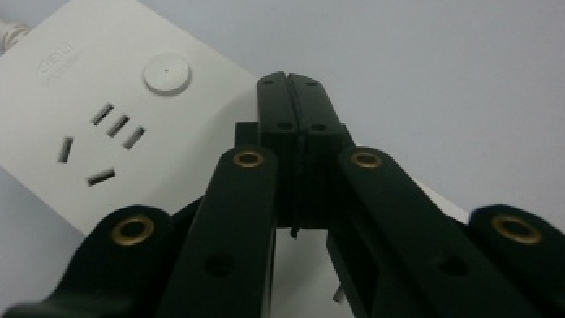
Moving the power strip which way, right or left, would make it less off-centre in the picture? right
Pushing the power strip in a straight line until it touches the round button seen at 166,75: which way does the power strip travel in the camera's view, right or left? right
